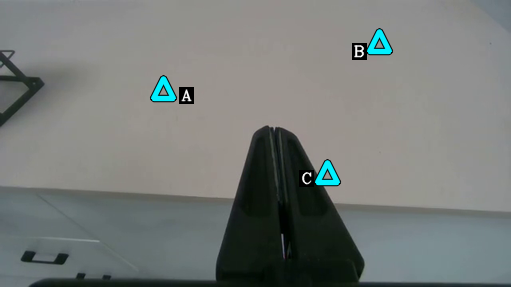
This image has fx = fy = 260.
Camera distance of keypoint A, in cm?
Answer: Keypoint A appears at a camera distance of 40.1 cm.
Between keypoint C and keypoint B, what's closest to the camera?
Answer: Of keypoint C and keypoint B, nearest the camera position is keypoint C.
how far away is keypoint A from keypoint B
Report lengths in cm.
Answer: The vector from keypoint B to keypoint A has a length of 36.7 cm.
